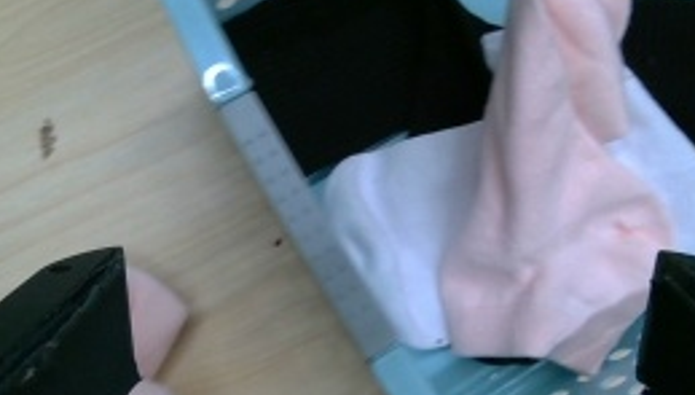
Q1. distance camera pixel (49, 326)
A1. 7.0 cm

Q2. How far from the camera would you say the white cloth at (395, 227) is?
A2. 23.3 cm

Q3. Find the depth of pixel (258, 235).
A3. 23.7 cm

